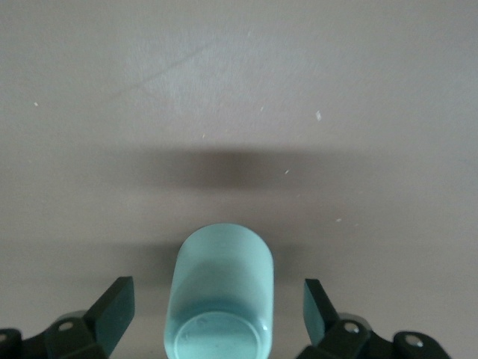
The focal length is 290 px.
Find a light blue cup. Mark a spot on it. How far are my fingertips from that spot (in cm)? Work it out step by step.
Where the fingertips would meet: pixel (221, 286), depth ≈ 16.4 cm
Light blue cup: pixel (221, 299), depth ≈ 14.5 cm
Forward = object depth − fingertip depth = 14.5 − 16.4 = -1.9 cm
Right of the fingertips ≈ 0.1 cm
Down from the fingertips ≈ 0.0 cm
Straight-line distance = √(forward² + right² + down²) = √((-1.9)² + 0.1² + 0.0²) = 1.9 cm
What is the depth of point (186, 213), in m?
0.22
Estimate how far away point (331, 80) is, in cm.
20.0
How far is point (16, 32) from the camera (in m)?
0.19
